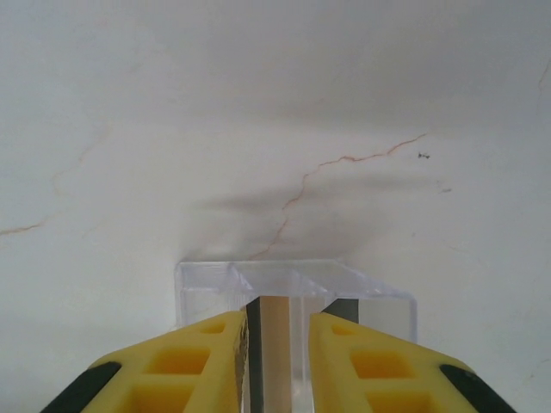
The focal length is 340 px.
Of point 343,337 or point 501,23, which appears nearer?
point 343,337

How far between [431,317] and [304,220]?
0.093 m

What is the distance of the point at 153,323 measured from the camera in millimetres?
201

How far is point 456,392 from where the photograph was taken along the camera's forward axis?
0.056 m

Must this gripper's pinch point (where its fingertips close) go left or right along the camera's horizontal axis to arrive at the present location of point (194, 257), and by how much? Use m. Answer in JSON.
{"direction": "left", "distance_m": 0.048}

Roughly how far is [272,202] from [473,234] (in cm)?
11.6

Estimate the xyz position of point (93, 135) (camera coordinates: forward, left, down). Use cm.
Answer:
(19.7, 10.6, -4.2)

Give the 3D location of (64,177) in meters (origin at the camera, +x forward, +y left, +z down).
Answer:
(0.199, 0.125, -0.017)

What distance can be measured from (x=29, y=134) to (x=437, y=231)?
24.5cm

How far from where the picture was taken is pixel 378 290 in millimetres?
195

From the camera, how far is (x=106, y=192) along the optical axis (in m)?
0.199

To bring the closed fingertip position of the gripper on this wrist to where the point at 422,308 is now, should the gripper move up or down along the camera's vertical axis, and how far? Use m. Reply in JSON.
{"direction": "down", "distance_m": 0.025}

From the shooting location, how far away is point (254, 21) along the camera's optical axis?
0.191 metres

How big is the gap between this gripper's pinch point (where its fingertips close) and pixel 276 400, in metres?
0.074

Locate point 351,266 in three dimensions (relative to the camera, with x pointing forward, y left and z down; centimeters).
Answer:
(19.5, -4.5, 3.5)

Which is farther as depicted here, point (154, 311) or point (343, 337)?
point (154, 311)

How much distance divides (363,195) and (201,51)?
124 millimetres

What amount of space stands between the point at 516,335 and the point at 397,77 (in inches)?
6.39

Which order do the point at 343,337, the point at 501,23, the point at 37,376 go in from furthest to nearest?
the point at 37,376, the point at 501,23, the point at 343,337

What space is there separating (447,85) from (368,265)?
0.362 feet

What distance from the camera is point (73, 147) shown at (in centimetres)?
19.8

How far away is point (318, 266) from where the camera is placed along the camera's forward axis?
7.71 inches

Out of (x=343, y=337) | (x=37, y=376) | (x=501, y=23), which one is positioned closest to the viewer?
(x=343, y=337)

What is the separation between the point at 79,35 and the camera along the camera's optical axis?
19.4 cm

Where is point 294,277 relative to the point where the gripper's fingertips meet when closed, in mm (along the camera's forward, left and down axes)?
(103, -10, 8)

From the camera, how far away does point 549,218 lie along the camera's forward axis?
0.619 feet
